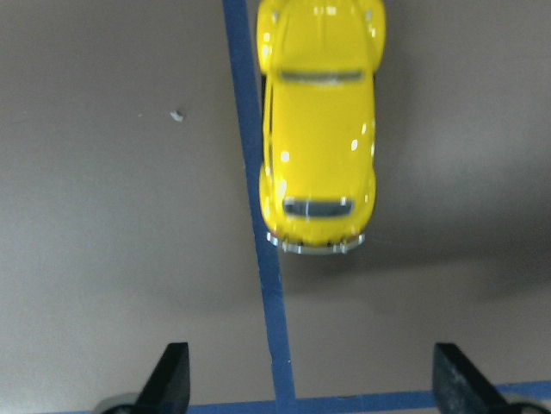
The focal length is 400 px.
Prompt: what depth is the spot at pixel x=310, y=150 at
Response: ~5.5in

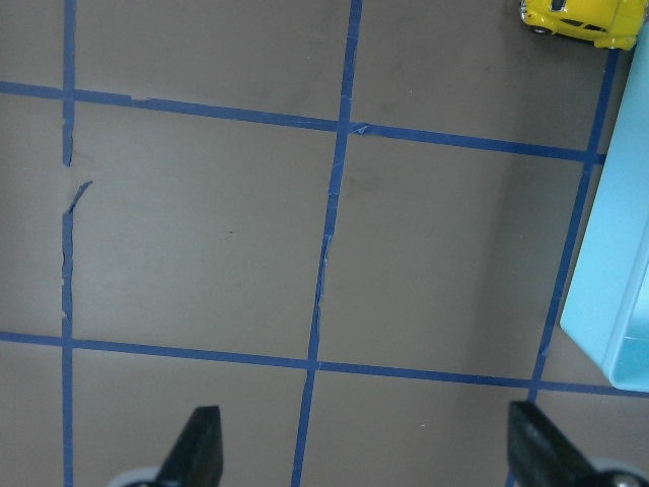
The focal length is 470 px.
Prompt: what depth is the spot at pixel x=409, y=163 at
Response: ~17.3in

